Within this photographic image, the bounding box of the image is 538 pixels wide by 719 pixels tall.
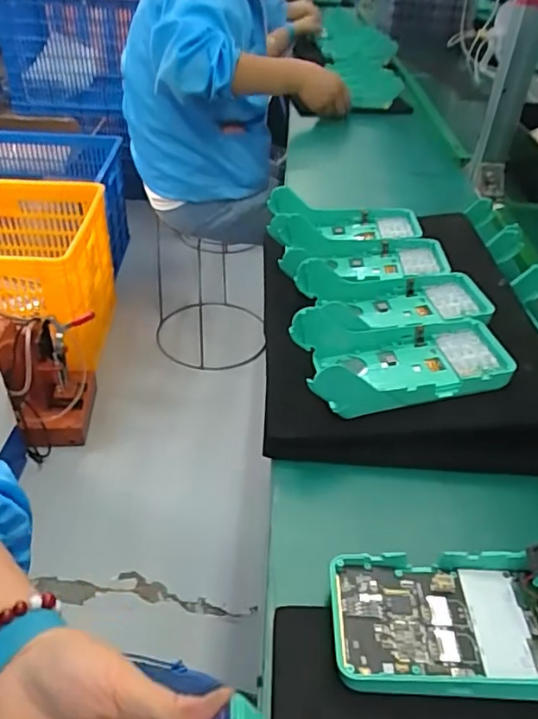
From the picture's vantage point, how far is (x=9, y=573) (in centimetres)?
34.7

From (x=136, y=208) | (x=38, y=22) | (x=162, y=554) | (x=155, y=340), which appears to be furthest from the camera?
(x=136, y=208)

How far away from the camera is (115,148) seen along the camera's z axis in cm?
200.6

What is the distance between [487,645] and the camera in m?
0.319

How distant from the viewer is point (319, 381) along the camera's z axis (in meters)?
0.415

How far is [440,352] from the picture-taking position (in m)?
0.483

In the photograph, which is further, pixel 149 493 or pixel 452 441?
pixel 149 493

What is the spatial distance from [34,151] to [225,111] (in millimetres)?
1174

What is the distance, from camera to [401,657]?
0.310m

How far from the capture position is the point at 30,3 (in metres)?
2.023

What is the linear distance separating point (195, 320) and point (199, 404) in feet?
1.078

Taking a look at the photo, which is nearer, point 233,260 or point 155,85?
point 155,85

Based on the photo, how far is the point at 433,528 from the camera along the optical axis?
16.80 inches

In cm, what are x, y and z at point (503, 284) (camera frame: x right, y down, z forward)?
(23.9, -7.6, 56.6)

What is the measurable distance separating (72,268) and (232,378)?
555mm

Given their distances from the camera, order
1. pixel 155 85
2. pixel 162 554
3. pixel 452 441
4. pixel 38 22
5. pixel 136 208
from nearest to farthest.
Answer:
1. pixel 452 441
2. pixel 155 85
3. pixel 162 554
4. pixel 38 22
5. pixel 136 208

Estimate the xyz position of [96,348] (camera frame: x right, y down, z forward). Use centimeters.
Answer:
(-51.9, -3.3, 166.3)

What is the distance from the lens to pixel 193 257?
2.121 metres

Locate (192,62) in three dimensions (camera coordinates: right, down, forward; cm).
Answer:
(-14.6, -56.3, 104.3)

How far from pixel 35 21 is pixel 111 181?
2.251 ft

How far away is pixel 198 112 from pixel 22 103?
1.440 meters

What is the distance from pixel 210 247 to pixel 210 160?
0.973 metres

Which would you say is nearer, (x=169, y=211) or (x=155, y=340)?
(x=169, y=211)
